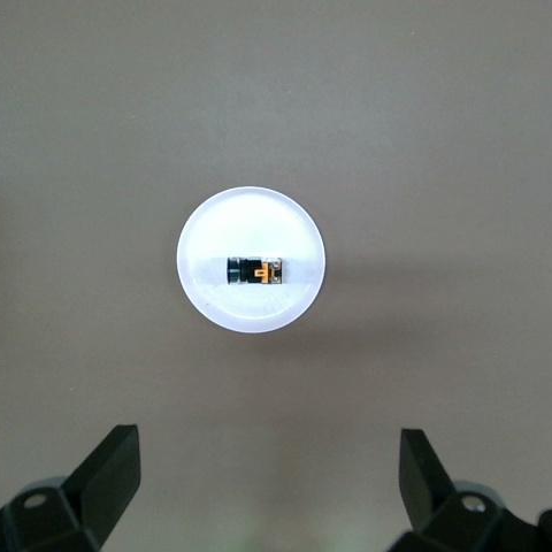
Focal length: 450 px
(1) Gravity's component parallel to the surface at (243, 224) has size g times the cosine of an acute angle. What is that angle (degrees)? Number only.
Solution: 89
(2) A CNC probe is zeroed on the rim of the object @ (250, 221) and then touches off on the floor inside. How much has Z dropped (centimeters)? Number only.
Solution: 1.5
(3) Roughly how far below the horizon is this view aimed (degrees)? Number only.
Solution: 78
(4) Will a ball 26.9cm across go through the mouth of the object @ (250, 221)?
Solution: Nope.
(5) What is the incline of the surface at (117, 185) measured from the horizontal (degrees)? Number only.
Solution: 0
